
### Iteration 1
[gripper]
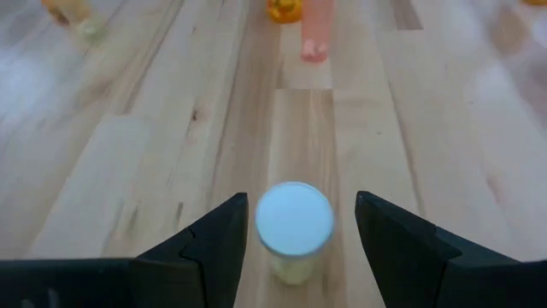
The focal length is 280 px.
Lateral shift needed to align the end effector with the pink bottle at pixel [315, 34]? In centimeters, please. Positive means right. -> 2.0
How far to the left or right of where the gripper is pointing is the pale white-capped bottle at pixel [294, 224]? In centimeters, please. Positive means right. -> -0.4

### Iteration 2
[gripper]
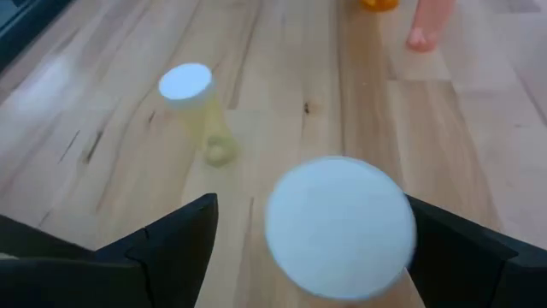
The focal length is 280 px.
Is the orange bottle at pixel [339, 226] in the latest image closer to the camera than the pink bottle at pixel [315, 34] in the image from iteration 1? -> yes
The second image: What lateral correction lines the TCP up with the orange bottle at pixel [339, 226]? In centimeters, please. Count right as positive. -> 0.8
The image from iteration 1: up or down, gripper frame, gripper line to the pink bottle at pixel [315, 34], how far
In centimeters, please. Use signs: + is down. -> -7.1
